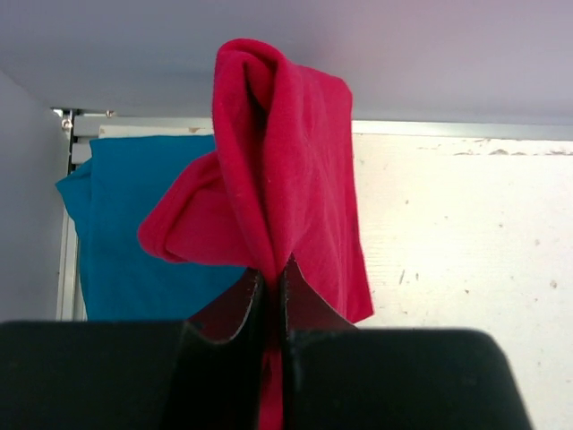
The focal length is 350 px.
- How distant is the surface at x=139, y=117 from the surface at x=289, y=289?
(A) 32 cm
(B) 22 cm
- A
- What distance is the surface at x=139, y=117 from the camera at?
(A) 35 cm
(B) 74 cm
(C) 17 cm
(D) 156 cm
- A
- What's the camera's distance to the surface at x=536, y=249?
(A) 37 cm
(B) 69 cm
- A
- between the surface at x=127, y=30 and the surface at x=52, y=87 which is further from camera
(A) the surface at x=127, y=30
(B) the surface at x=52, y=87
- B
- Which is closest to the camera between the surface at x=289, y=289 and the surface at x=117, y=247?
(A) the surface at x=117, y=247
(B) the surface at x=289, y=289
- B
